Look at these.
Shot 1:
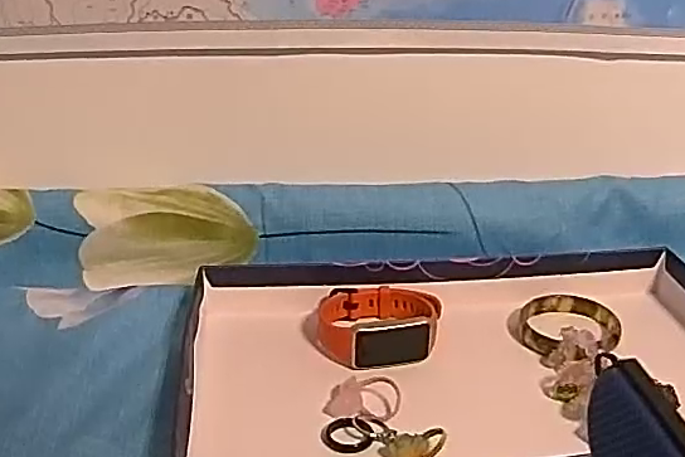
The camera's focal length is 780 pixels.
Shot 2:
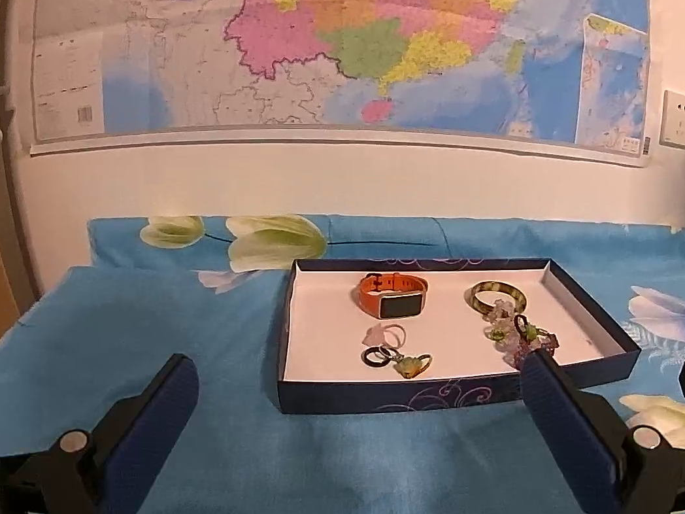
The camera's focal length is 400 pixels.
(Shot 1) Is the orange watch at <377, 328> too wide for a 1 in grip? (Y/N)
Y.
